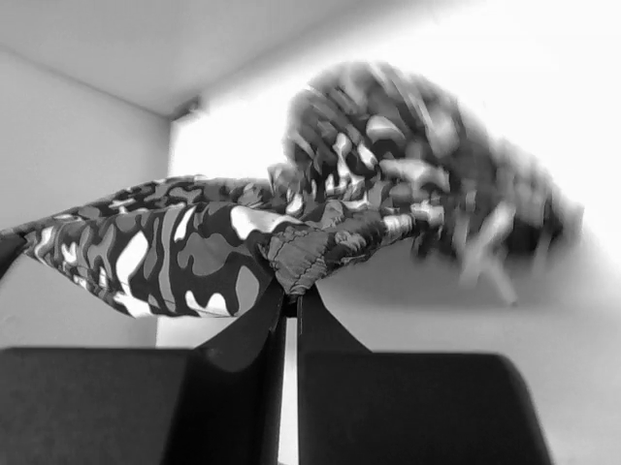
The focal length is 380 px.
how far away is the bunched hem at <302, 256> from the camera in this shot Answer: 0.136 m.
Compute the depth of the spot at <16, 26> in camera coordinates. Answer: 0.607 m.
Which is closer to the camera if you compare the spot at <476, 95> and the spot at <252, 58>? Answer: The spot at <476, 95>.
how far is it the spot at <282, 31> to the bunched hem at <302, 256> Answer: 0.572 m.
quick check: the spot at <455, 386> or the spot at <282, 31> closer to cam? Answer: The spot at <455, 386>.
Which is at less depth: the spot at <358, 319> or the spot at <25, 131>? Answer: The spot at <358, 319>.
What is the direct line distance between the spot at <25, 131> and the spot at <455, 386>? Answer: 0.924 m.
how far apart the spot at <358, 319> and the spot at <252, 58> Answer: 0.489 m.
